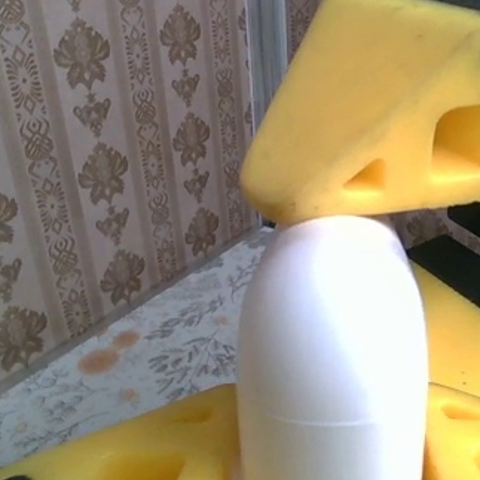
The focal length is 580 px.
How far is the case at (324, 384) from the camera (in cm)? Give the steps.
Physical size ≈ 2.0 cm
Edge pixels: (237, 384), (427, 384)
Apparent size = 427 − 237 = 190 px
Distance from the camera = focal length × physical size / apparent size = 580 × 2.0 / 190 = 6.1 cm
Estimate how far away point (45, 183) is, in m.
0.602
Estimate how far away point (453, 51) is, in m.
0.068
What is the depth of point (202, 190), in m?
0.808
